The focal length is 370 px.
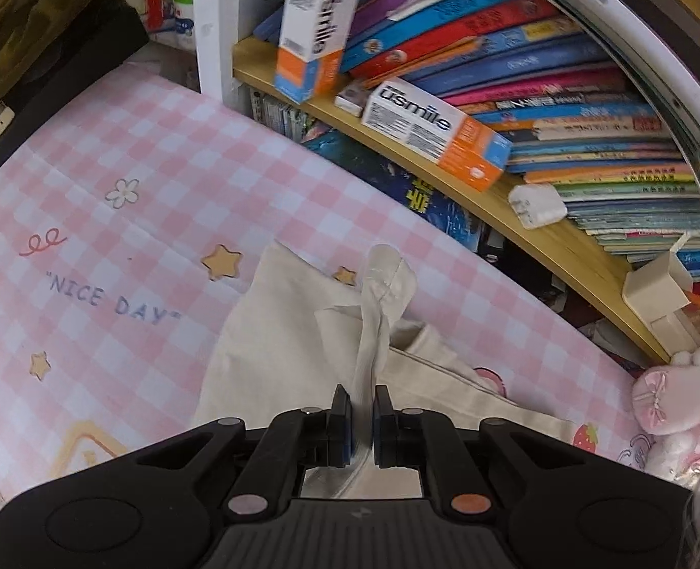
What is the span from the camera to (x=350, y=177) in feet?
1.275

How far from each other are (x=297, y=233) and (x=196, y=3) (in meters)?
0.262

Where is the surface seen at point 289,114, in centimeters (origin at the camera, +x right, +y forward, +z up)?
(-7.4, 42.8, 20.8)

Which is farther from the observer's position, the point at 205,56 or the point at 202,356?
the point at 205,56

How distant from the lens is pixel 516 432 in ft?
0.255

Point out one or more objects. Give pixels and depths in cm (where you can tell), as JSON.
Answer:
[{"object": "garment", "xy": [289, 336], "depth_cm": 26.1}, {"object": "pink plush toy", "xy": [692, 397]}, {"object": "wooden shelf", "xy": [549, 229], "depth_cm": 38.1}]

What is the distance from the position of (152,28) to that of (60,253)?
12.65 inches

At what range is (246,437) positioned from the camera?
0.083 metres

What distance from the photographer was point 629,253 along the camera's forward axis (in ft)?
1.227

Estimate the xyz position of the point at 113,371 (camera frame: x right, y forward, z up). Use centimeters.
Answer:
(-19.3, 26.1, -6.8)

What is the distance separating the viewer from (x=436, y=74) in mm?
338

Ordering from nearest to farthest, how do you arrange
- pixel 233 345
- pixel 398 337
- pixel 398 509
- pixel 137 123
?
1. pixel 398 509
2. pixel 233 345
3. pixel 398 337
4. pixel 137 123

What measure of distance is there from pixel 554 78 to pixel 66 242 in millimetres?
480

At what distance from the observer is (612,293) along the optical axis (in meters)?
0.374

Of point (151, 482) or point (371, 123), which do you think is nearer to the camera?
point (151, 482)

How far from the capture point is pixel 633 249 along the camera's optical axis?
1.194ft

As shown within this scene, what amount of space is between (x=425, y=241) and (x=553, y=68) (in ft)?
0.713

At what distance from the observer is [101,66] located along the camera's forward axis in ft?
1.239
